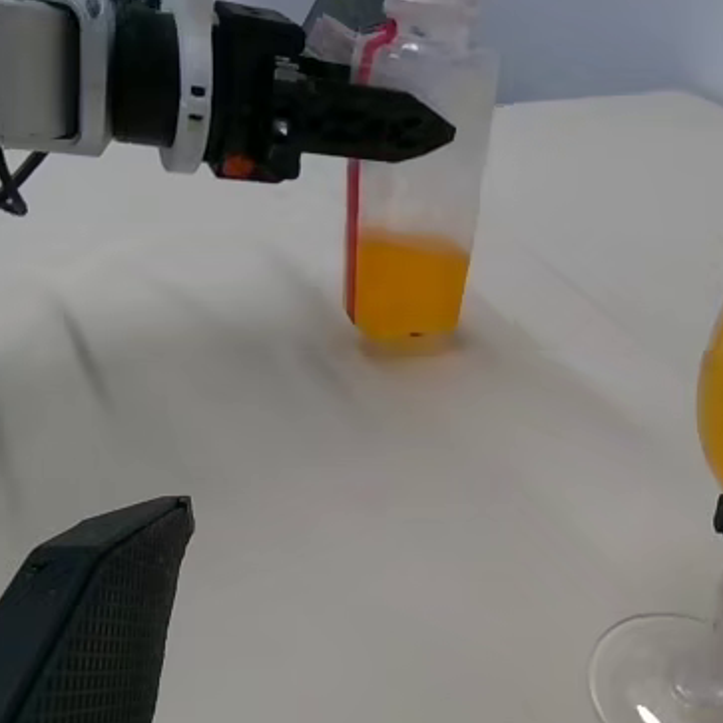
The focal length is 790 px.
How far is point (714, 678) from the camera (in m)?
0.263
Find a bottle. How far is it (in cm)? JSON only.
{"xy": [415, 208], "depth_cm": 36.8}
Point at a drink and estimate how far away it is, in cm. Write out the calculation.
Location: (411, 275)
Edges: (354, 279), (461, 297)
Apparent size = √((461 - 354)² + (297 - 279)²) = 109 px
Real size ≈ 5.6 cm
Depth = focal length · real size / apparent size = 790 · 5.6 / 109 = 40.6 cm
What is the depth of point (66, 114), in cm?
29.7
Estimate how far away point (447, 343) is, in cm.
42.0
